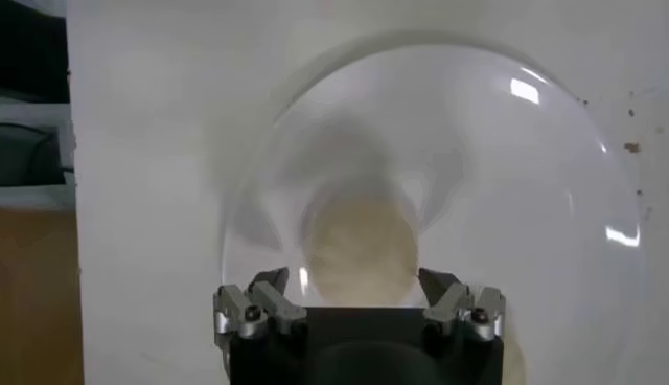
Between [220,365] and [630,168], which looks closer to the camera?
[220,365]

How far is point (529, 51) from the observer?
0.274m

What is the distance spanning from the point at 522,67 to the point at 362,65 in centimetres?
11.5

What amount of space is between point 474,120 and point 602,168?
10.2 cm

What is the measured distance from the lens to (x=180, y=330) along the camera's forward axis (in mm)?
246

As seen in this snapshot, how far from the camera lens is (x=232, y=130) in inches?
9.86

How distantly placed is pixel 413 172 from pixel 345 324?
0.141 metres

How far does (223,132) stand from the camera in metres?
0.250

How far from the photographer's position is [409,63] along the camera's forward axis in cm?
23.9

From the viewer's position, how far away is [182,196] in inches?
9.71

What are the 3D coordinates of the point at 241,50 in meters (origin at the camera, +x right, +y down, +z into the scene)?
(-0.071, -0.105, 0.251)

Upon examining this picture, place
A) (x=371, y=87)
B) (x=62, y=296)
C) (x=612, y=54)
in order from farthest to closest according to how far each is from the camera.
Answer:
(x=62, y=296) > (x=612, y=54) > (x=371, y=87)

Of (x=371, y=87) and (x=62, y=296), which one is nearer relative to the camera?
(x=371, y=87)

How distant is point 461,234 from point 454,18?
171 mm

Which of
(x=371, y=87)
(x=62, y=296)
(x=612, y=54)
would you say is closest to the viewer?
(x=371, y=87)

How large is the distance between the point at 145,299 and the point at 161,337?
2.9cm

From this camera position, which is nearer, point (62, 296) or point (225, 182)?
point (225, 182)

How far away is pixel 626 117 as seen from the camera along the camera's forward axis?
0.943 feet

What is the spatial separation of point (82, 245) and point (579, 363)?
385 millimetres

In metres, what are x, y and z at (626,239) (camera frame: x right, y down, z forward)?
(0.226, 0.035, 0.265)

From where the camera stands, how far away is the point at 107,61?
24.1 cm

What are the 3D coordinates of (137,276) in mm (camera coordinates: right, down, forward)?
(-144, 59, 243)

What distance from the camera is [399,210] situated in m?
0.259
